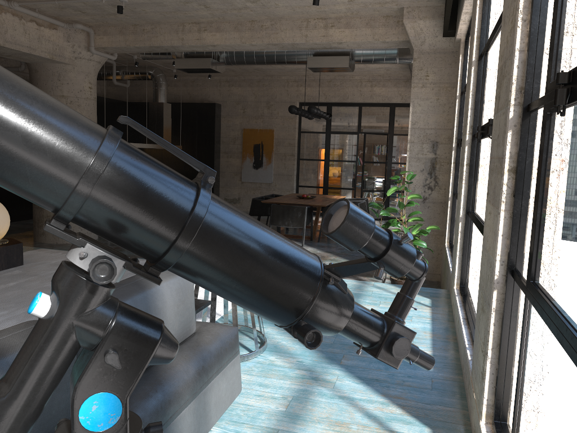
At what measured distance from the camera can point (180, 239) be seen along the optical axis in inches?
19.4

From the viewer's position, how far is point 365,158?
13.1 meters

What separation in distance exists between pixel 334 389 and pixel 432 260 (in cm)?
467

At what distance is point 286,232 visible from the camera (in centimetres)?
1082

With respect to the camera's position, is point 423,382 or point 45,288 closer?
point 423,382

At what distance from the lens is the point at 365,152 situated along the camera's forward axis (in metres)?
13.0

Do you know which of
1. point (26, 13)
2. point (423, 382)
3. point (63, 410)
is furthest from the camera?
point (26, 13)

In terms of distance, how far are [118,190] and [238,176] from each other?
1398 cm

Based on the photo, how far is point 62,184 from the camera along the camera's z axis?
0.45 metres

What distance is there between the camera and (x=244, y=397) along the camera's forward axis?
100.0 inches

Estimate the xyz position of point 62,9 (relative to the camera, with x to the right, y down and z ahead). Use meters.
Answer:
(-3.30, -3.03, 7.31)

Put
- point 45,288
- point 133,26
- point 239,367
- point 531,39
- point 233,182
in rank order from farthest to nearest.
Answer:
point 233,182 → point 133,26 → point 45,288 → point 239,367 → point 531,39

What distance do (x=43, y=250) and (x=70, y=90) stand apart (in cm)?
365

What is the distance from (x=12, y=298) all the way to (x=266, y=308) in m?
4.09

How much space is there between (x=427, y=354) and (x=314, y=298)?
0.24 metres

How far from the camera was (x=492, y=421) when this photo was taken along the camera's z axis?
2.03 meters

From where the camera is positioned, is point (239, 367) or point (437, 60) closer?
point (239, 367)

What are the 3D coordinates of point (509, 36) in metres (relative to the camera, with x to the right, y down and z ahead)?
(0.89, -0.72, 2.00)

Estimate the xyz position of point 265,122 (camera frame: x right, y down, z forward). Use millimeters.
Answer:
(-638, -2621, 13961)

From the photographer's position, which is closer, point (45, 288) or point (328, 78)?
point (45, 288)

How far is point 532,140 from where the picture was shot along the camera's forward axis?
1.78 metres

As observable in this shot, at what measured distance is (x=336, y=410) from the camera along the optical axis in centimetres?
244

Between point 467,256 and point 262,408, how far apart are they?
2148 millimetres
